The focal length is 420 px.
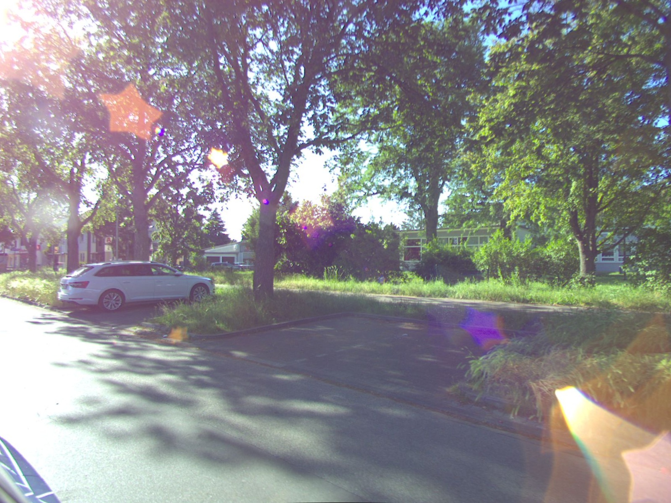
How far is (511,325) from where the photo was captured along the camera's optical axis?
341 inches

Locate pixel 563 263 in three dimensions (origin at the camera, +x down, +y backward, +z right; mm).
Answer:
(425, -14995, 8267)

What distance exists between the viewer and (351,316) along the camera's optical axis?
10997 millimetres

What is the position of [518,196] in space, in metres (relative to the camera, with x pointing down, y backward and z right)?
(-2.33, -18.12, 7.99)

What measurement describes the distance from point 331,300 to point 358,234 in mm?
9543

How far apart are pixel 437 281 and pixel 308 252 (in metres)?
7.22

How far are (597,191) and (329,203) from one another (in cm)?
1236

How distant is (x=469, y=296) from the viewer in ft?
48.0

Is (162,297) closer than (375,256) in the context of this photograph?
Yes

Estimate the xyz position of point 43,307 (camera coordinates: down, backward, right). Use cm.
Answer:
(183, -1445, -995)

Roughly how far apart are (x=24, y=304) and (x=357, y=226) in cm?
1463

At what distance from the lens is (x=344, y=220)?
21601mm

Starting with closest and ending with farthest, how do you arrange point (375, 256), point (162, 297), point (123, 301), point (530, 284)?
point (123, 301)
point (162, 297)
point (530, 284)
point (375, 256)

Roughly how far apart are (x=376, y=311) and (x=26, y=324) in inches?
352

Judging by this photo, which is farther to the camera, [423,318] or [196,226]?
[196,226]

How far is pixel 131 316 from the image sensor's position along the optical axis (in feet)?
41.0

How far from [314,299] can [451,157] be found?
5465 millimetres

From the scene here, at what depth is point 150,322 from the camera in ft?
34.2

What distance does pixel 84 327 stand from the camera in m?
10.6

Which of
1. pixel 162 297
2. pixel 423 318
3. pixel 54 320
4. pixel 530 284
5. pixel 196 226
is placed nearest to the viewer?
pixel 423 318

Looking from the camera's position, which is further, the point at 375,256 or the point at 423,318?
the point at 375,256

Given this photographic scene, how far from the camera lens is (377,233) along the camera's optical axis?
1979 cm

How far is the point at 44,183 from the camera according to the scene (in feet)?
68.3
